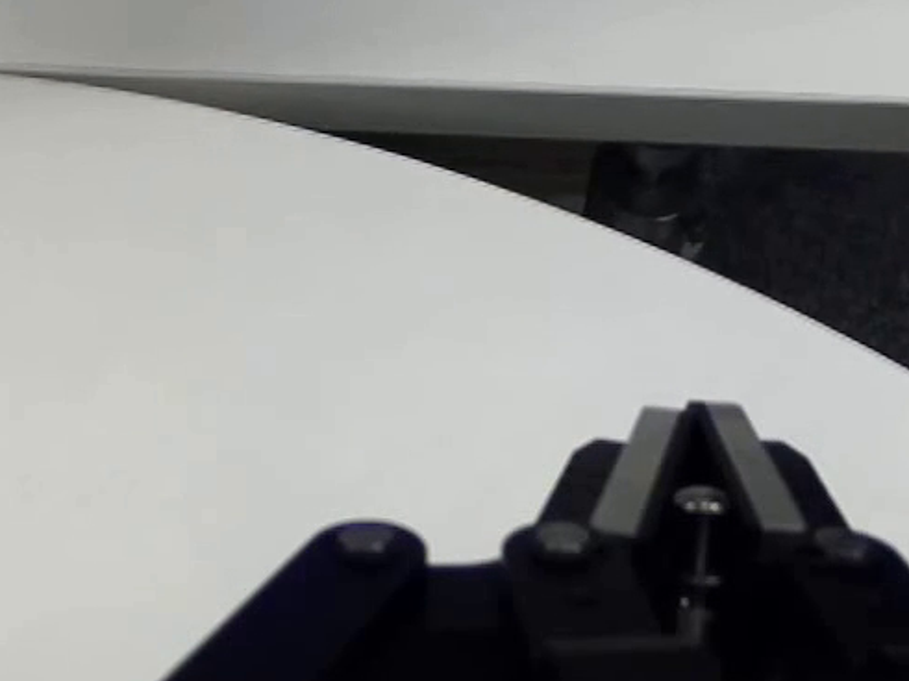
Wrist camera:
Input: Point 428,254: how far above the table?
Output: 0 millimetres.
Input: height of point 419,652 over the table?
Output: 175 millimetres.
